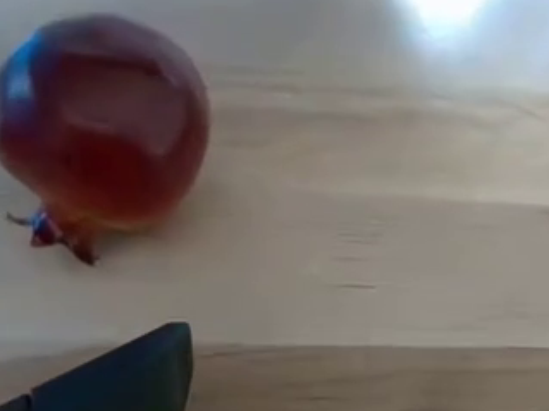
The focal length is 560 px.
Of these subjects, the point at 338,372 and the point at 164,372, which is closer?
the point at 164,372

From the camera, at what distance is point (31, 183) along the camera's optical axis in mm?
122

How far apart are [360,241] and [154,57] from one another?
7.0 cm

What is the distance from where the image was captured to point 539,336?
0.472 feet

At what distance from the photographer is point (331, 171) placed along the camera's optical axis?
164 millimetres

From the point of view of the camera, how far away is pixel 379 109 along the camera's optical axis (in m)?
0.177

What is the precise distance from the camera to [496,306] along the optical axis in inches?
5.78

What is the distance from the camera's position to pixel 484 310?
0.146 m

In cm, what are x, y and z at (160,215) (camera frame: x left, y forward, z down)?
(2.6, 13.6, 0.3)

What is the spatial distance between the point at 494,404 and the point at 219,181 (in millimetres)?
95

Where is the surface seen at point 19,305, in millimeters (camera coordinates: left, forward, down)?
(60, 139, 24)

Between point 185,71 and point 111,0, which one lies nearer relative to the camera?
point 185,71

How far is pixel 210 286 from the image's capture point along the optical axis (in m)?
0.145

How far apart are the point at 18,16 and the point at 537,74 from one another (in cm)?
16.9

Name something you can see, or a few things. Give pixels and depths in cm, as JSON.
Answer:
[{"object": "dark red fruit", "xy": [98, 117], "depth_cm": 12.1}]

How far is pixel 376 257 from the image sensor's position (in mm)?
152

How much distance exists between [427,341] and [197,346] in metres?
0.059

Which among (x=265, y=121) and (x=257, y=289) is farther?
(x=265, y=121)
